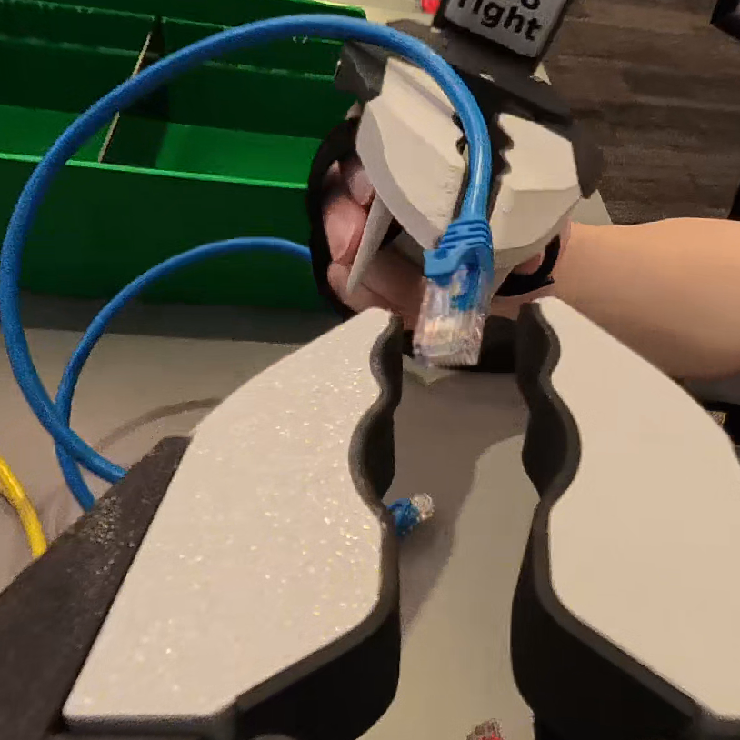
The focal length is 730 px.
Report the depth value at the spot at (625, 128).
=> 201.5 cm.
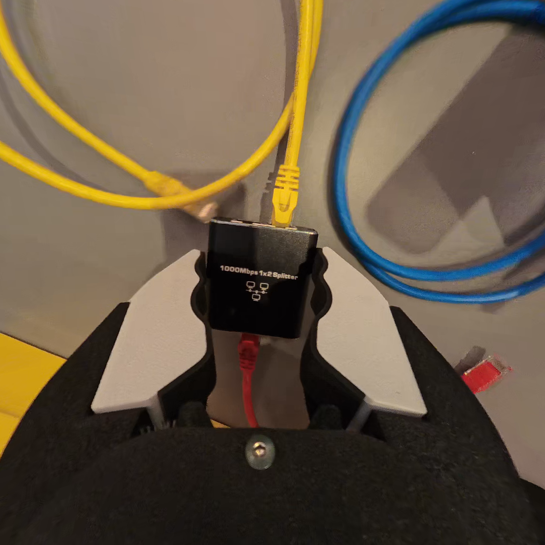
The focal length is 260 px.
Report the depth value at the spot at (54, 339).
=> 18.1 cm.
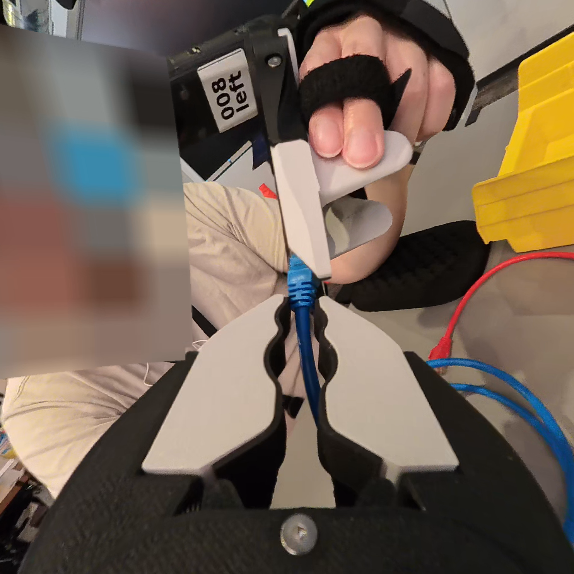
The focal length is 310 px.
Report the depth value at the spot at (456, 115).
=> 18.0 cm.
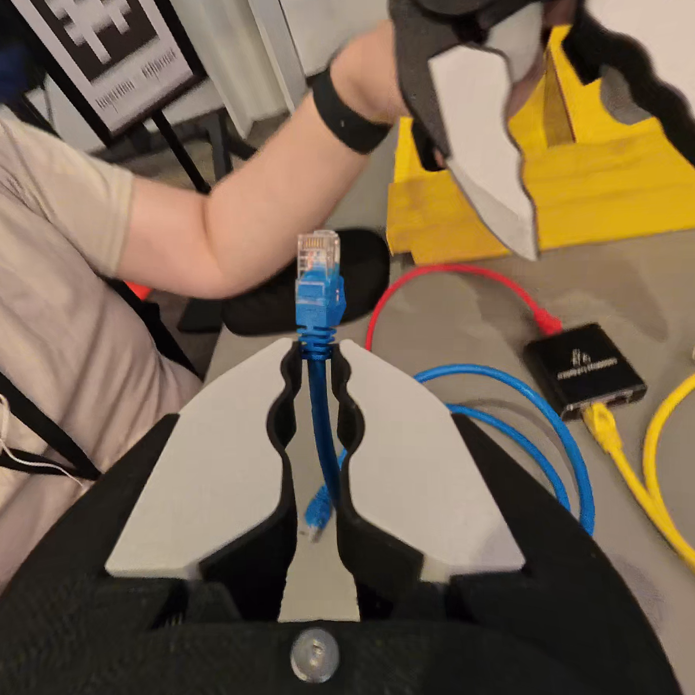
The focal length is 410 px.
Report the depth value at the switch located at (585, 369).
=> 28.5 cm.
